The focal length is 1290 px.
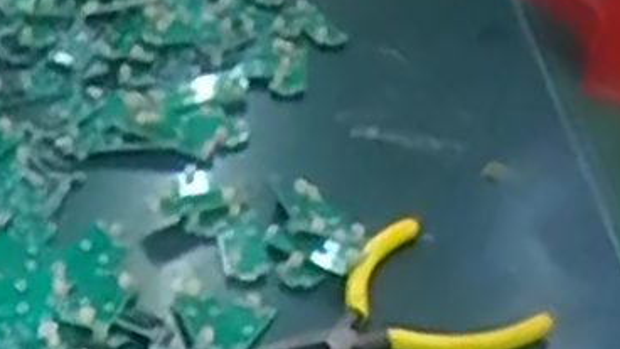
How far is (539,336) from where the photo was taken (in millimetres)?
530

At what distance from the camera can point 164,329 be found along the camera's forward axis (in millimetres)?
521

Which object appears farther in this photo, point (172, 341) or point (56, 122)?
point (56, 122)

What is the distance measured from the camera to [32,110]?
643mm

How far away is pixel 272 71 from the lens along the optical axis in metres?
0.69

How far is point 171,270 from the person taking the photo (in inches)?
22.30

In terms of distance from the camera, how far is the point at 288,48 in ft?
2.35

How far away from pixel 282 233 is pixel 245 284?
3.5 cm

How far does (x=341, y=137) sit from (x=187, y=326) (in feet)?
0.59

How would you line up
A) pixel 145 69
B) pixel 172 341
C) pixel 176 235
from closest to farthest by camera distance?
pixel 172 341 < pixel 176 235 < pixel 145 69

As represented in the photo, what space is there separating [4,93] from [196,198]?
13.1 cm

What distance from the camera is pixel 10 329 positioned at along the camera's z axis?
0.51 meters

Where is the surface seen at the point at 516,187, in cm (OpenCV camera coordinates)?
(10.3, 0.7, 63.9)

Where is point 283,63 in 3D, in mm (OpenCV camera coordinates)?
(-14, -61, 702)

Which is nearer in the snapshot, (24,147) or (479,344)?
(479,344)

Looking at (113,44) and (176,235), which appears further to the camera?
(113,44)

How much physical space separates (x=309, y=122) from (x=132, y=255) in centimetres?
15.3

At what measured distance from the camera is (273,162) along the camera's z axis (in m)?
0.66

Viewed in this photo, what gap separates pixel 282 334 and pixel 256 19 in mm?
261

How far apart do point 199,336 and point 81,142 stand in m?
0.16

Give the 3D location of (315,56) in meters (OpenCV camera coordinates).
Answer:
(0.003, -0.065, 0.714)

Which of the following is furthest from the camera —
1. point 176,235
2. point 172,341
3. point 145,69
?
point 145,69

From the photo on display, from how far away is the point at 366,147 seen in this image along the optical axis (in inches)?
26.05
